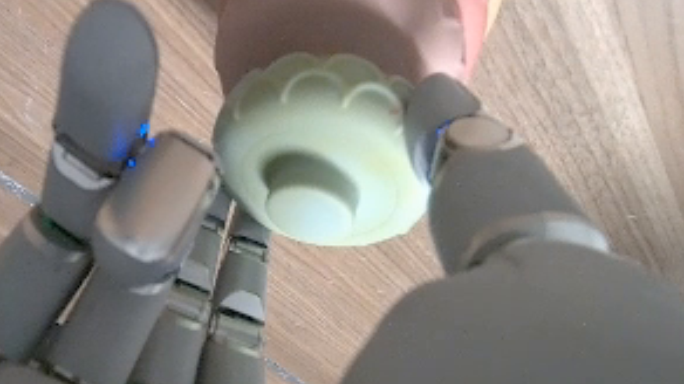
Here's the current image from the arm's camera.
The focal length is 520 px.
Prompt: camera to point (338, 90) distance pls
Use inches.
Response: about 5.0 inches

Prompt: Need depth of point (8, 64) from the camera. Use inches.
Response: about 10.1 inches

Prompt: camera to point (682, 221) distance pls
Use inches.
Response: about 10.9 inches

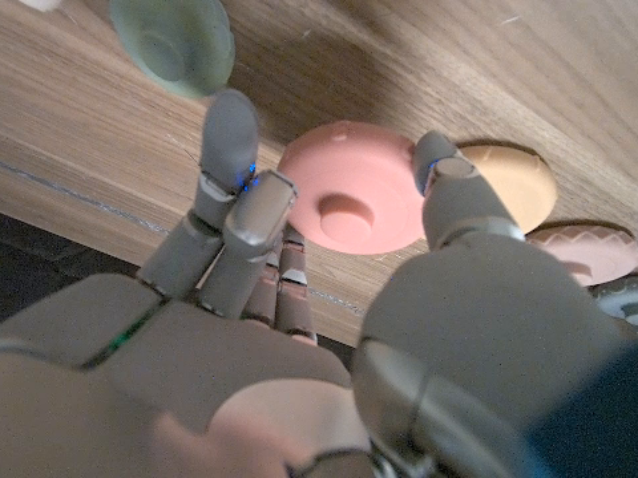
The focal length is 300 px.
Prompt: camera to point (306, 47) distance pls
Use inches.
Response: about 6.3 inches

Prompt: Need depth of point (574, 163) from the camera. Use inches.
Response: about 7.5 inches

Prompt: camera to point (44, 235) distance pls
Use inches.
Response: about 20.9 inches

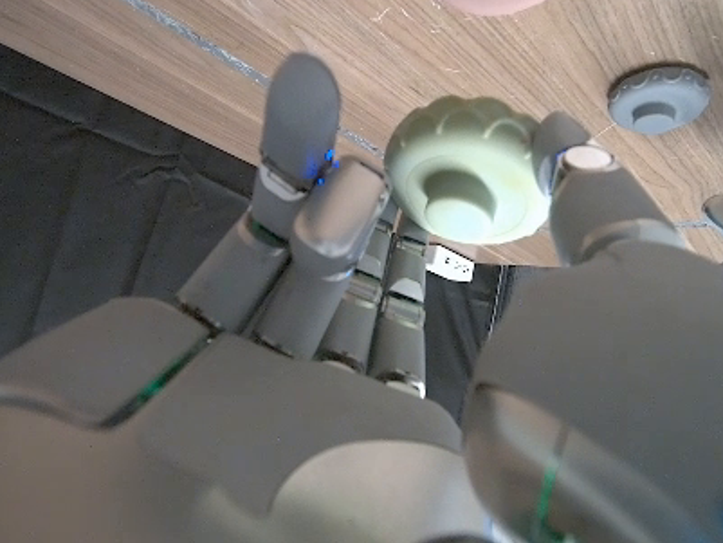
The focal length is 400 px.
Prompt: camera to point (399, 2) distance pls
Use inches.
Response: about 10.7 inches

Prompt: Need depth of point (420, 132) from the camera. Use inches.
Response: about 5.0 inches

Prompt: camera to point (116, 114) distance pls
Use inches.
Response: about 22.0 inches

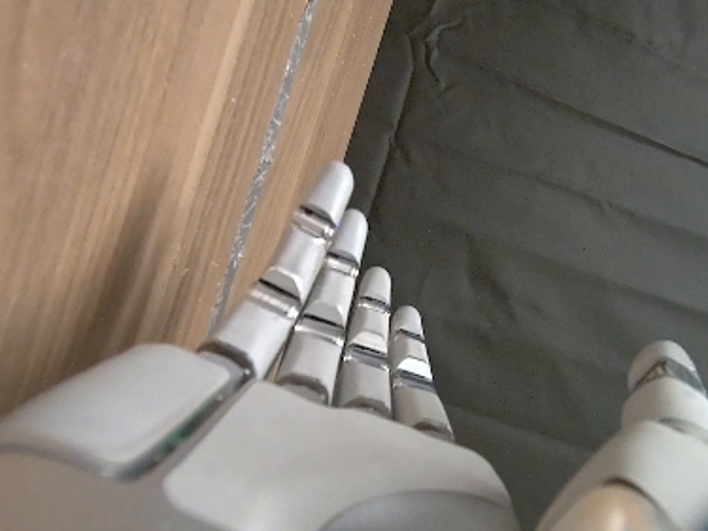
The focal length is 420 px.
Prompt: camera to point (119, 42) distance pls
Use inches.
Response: about 6.0 inches

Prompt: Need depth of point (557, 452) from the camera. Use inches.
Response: about 19.6 inches

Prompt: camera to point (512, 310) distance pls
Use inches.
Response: about 20.2 inches

